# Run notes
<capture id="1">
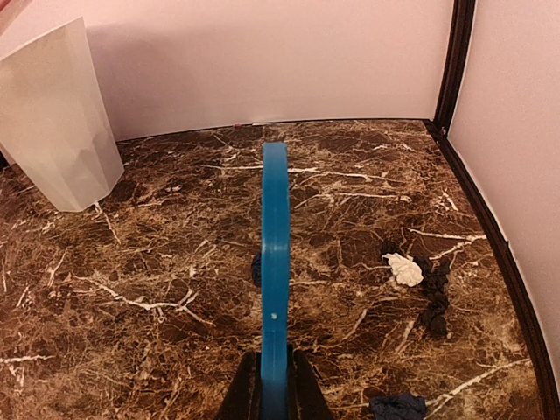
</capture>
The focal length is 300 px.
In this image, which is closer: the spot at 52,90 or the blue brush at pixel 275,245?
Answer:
the blue brush at pixel 275,245
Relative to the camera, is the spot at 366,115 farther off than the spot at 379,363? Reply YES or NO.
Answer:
YES
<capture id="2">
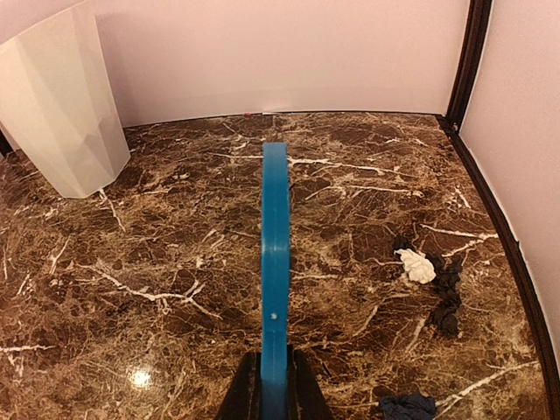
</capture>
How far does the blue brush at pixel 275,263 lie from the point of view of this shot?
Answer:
3.2 inches
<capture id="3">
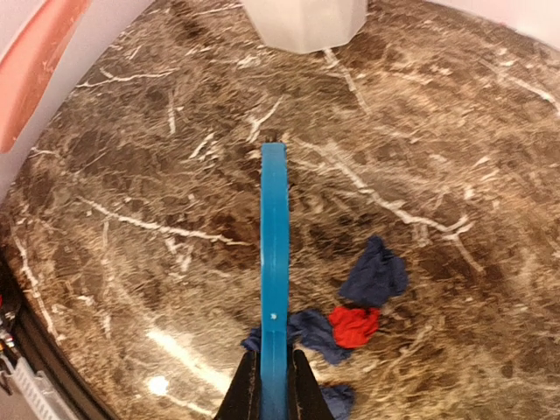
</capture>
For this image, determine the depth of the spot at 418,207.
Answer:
10.0 inches
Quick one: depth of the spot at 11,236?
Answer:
15.6 inches
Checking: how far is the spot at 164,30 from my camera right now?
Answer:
19.1 inches
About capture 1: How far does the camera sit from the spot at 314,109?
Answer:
22.6 inches
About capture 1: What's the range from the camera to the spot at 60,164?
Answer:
14.8 inches
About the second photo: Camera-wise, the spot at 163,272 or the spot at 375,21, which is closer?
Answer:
the spot at 163,272
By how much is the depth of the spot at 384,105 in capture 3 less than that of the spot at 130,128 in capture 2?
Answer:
11.0 inches
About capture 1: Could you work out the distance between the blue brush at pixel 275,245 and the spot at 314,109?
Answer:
21.4 inches
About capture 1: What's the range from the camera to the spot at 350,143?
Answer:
19.6 inches
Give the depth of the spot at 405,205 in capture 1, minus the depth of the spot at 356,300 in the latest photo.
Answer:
6.2 inches
